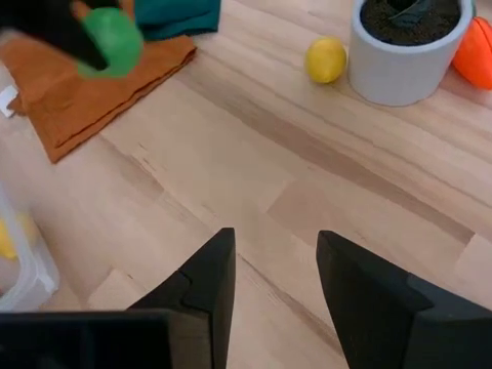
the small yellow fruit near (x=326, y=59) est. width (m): 0.04
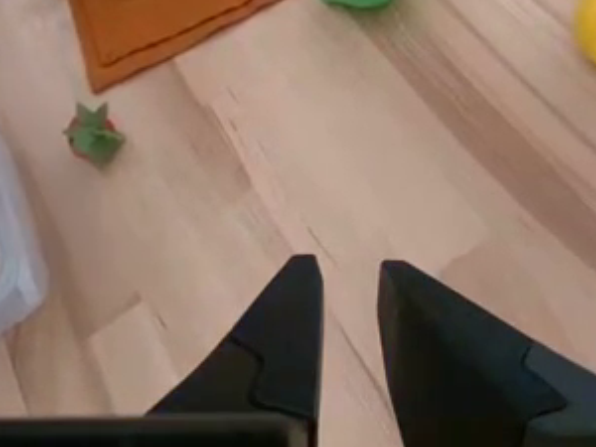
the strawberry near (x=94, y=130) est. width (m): 0.04
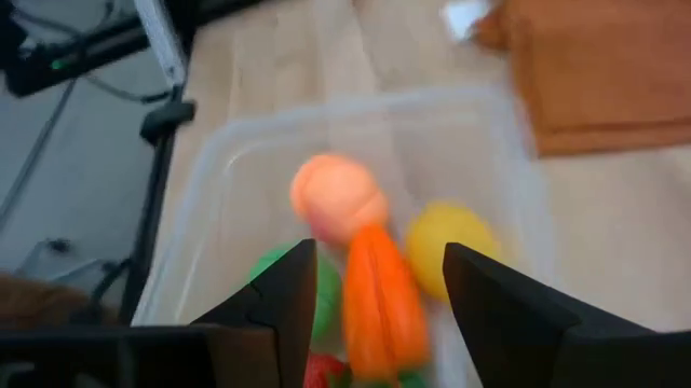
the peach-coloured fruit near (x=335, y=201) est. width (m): 0.05
